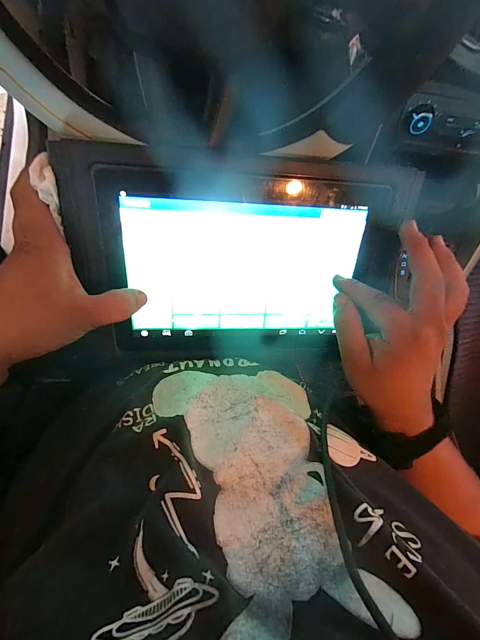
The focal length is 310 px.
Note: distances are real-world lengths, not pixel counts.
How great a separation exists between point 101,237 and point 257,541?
0.25 metres

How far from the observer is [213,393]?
0.25 metres

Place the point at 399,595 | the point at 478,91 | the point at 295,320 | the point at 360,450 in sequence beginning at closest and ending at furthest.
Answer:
the point at 399,595, the point at 360,450, the point at 295,320, the point at 478,91

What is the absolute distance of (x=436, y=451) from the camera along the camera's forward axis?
30.2 cm

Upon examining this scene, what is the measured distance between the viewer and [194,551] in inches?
6.52

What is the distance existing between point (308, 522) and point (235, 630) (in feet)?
0.25

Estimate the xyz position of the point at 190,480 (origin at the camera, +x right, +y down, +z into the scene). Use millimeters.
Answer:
(-30, 100, 190)

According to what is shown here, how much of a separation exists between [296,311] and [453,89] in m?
0.33

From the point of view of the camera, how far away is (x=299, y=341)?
0.33 m

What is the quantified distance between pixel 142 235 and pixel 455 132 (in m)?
0.43

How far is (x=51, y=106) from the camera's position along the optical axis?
23.4cm

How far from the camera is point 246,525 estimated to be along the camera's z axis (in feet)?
0.62

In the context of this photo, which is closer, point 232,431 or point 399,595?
point 399,595

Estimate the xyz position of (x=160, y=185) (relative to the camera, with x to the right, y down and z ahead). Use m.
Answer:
(-0.067, -0.113, 0.256)

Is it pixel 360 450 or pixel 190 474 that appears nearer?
pixel 190 474

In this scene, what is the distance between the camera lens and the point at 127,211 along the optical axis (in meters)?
0.25

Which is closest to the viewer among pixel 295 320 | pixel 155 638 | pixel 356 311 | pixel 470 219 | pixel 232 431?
pixel 155 638

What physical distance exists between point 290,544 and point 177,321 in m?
0.20

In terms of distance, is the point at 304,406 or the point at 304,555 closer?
the point at 304,555

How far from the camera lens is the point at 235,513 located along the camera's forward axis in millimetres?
193

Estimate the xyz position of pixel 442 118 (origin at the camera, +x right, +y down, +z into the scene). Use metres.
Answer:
(0.260, -0.258, 0.392)

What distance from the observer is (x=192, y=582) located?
14.7cm

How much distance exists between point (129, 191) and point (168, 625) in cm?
26.7
